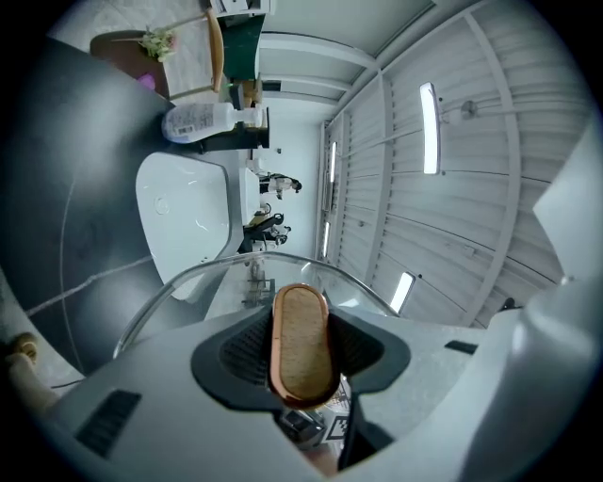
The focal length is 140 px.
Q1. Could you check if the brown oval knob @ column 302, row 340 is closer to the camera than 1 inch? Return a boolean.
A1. False

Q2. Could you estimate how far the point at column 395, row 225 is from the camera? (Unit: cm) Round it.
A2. Approximately 222 centimetres

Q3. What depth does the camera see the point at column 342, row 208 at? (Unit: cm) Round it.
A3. Approximately 413 centimetres

